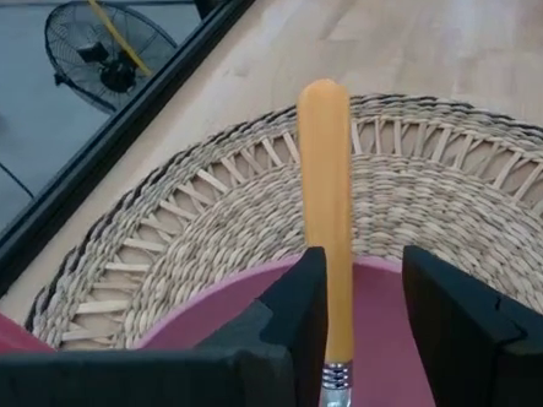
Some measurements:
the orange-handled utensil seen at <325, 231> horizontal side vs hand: Left
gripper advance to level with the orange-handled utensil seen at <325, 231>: 0.4 inches
